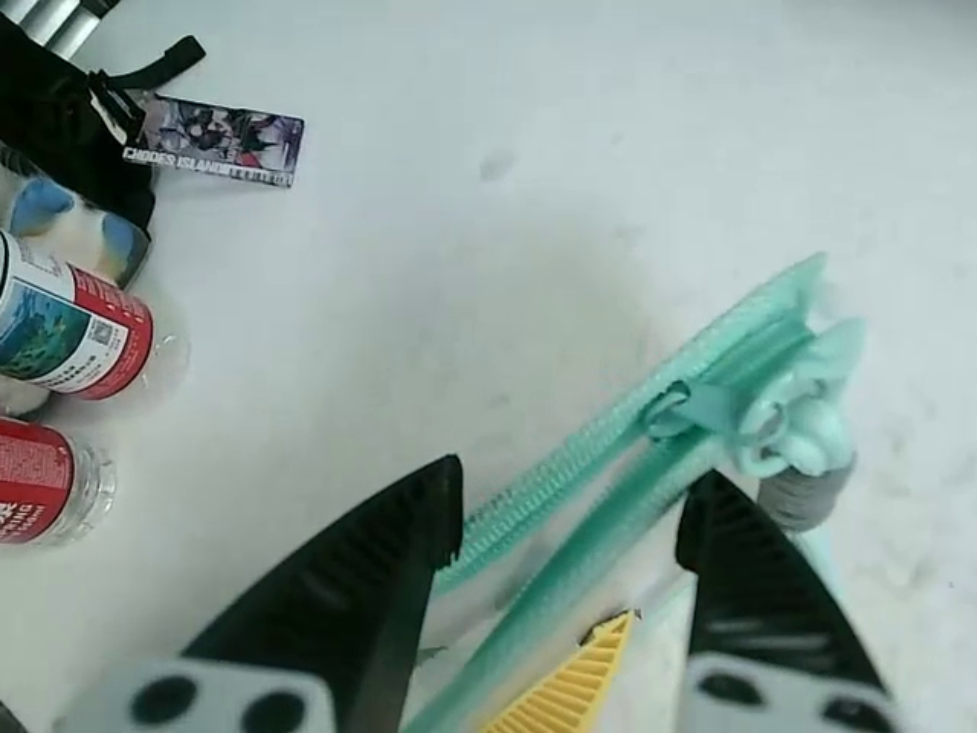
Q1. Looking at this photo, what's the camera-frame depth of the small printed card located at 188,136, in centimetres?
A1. 43.4 centimetres

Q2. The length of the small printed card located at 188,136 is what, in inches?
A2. 3.7 inches

